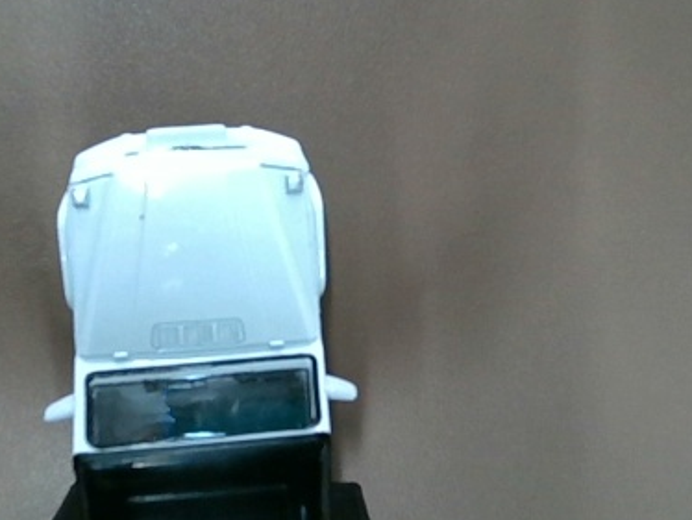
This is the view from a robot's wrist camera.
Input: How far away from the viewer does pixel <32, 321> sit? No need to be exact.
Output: 15 centimeters
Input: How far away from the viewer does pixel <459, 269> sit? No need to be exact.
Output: 17 centimeters
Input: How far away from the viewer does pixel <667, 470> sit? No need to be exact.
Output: 19 centimeters
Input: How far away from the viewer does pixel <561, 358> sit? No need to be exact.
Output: 18 centimeters
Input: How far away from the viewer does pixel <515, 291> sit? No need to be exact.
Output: 17 centimeters
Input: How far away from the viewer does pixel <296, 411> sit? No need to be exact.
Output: 13 centimeters
